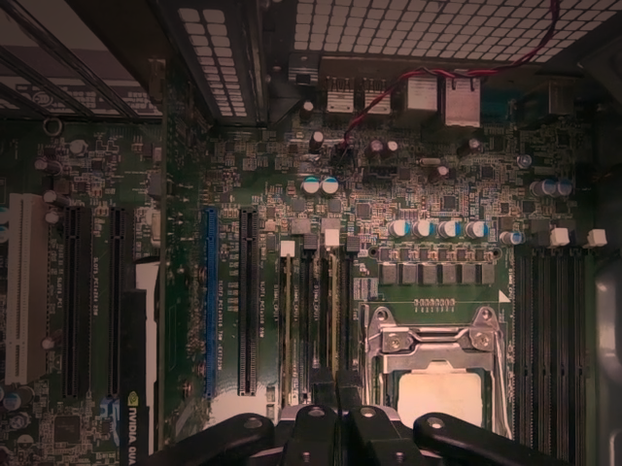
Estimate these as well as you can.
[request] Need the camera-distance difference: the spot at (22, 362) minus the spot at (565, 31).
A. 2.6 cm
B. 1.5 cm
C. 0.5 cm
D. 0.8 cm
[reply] A
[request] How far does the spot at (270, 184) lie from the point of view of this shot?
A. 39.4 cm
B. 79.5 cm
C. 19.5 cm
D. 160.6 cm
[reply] C
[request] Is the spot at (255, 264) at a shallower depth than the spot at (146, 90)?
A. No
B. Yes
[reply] A
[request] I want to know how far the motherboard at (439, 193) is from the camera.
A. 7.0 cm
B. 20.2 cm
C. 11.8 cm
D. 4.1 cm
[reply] B
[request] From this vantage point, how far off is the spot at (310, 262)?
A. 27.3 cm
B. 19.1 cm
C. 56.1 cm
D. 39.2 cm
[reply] B
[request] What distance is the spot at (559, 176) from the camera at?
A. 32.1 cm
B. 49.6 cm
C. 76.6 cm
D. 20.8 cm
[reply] D
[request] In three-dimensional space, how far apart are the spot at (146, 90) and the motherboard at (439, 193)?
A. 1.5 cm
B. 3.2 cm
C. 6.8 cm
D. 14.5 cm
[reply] D
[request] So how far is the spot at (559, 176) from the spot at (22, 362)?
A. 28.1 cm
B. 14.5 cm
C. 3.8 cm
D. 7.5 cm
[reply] A
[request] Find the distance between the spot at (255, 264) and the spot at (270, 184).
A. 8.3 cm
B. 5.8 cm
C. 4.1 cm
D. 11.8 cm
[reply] C
